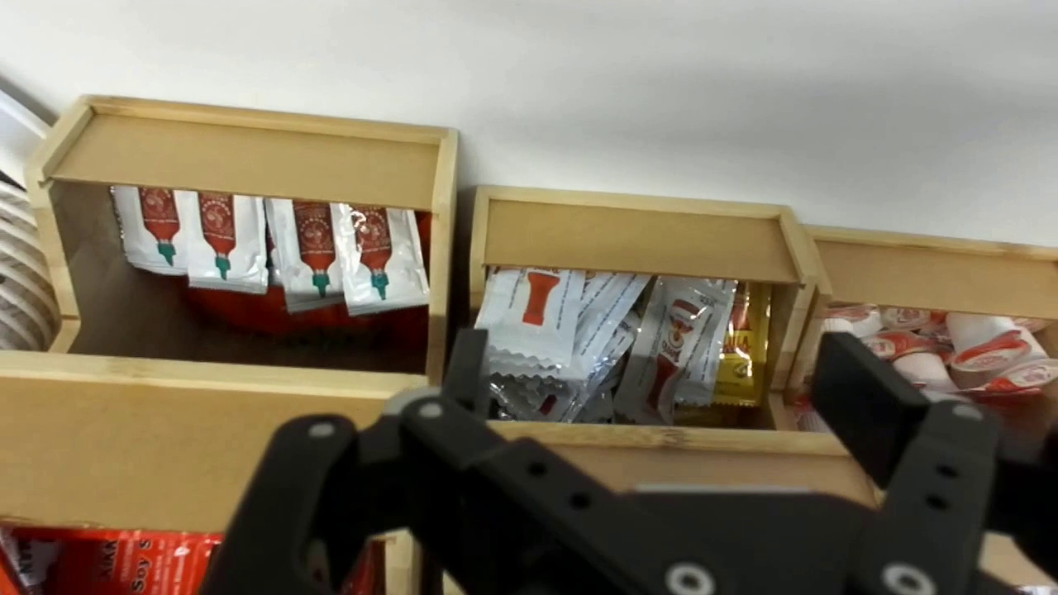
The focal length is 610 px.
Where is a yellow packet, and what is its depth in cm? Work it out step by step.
Position in the image: (740, 374)
Edges: (738, 404), (750, 283)
Span in the image = √((750 - 738)² + (404 - 283)²) = 122 px
Real span ≈ 6.5 cm
Distance from the camera = focal length × real span / span in the image = 610 × 6.5 / 122 = 32.5 cm
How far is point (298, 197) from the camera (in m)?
0.249
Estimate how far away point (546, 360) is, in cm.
27.2
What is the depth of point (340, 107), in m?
0.272
